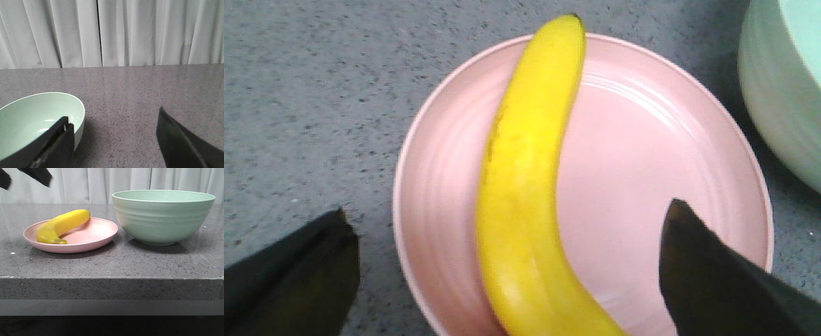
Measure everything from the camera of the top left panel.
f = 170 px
Is the target, the bowl near (x=31, y=115), left or right of where the fingers are?
Answer: left
What is the projected distance from the fingertips to the bowl near (x=31, y=115) along the approach direction in cm?
Answer: approx. 27.0 cm
